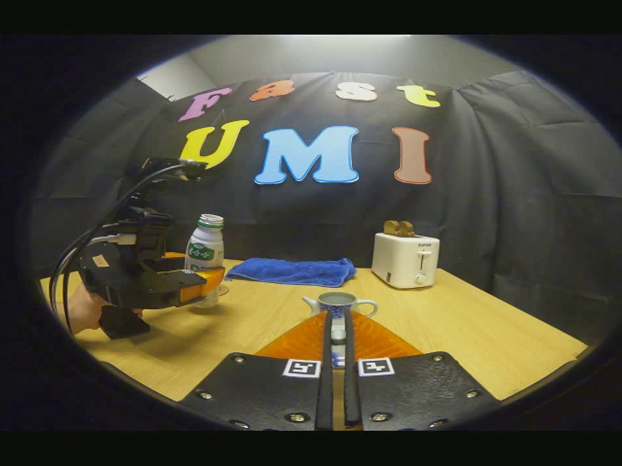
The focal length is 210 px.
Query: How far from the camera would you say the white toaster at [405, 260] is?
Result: 0.46 metres
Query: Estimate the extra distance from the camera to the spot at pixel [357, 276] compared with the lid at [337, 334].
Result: 0.52 metres
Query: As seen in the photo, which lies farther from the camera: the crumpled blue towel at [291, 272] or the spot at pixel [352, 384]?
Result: The crumpled blue towel at [291, 272]
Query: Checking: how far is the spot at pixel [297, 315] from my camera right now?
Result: 0.35 metres
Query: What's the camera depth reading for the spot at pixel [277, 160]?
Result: 0.71 metres
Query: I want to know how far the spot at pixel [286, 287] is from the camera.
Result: 0.51 metres
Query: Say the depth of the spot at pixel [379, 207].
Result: 0.69 metres
